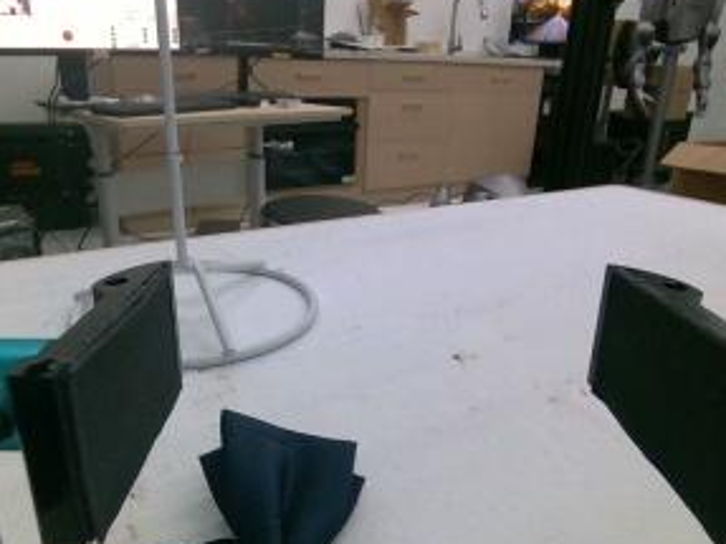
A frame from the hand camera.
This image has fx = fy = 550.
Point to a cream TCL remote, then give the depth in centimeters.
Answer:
I'd need a view that shows the cream TCL remote, and this one doesn't.
